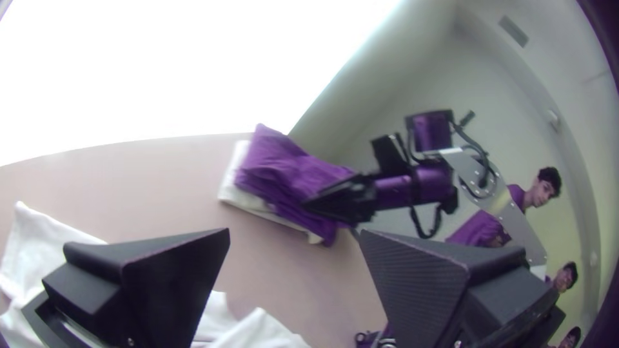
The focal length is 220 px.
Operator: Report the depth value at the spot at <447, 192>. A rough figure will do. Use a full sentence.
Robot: The distance between the lens and the spot at <447, 192> is 24 centimetres.
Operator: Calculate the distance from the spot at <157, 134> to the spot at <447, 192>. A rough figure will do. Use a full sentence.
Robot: Taking depth into account, the spot at <157, 134> and the spot at <447, 192> are 59 centimetres apart.
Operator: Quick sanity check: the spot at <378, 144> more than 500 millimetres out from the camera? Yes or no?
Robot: No.
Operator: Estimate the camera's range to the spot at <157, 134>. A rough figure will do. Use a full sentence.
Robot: The camera sees the spot at <157, 134> at a depth of 46 centimetres.
